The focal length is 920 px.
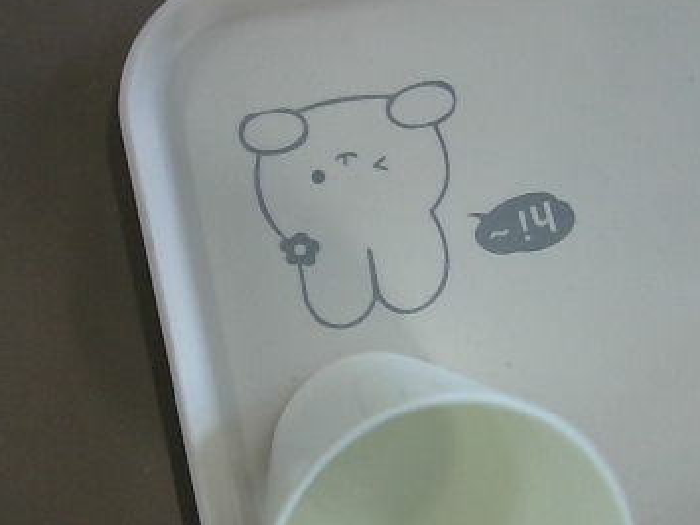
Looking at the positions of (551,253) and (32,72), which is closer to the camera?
(32,72)

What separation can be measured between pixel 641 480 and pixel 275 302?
0.398ft

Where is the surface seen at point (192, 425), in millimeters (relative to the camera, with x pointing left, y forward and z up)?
(43, 248, -44)

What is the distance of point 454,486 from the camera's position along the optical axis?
0.270 meters

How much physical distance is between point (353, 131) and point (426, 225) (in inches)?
1.32

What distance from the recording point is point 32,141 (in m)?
0.240

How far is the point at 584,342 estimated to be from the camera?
0.268 meters

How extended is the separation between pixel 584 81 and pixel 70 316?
0.156 meters

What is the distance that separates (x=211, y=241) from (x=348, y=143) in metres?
0.046

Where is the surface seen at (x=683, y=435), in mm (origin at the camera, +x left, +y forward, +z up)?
(-98, 276, -51)

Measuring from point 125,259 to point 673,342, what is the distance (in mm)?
159

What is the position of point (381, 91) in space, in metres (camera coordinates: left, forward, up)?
(-0.009, 0.249, 0.046)

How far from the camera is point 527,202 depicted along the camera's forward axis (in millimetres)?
259

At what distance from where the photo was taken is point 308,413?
9.98 inches

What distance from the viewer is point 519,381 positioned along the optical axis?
26.7cm

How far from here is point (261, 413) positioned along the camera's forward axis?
25.9cm

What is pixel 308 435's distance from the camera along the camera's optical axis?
24.8cm

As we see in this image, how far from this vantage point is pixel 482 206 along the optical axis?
10.15 inches

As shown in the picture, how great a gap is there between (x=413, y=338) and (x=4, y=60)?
13.4 centimetres

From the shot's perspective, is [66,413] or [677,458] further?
[677,458]

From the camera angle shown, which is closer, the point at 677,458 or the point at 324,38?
the point at 324,38
